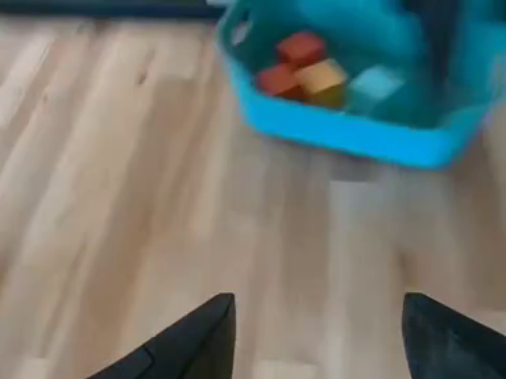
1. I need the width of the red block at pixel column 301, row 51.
3.9 cm
